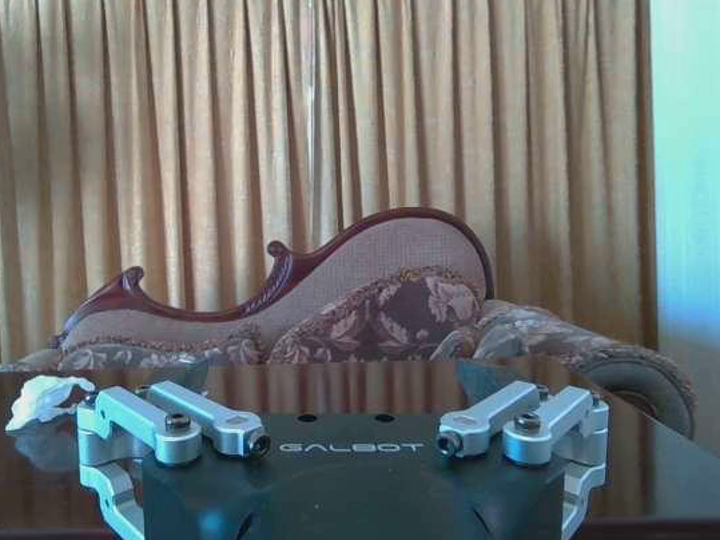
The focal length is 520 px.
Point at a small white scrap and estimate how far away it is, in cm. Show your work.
Position in the image: (42, 392)
Opposite edges: (41, 376), (52, 417)
Apparent size = √((52 − 41)² + (417 − 376)²) = 42 px
Physical size ≈ 5.0 cm
Distance from the camera = focal length × physical size / apparent size = 520 × 5.0 / 42 = 61.9 cm
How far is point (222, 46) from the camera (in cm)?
252.8
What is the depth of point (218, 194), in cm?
253.6
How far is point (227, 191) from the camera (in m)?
2.550
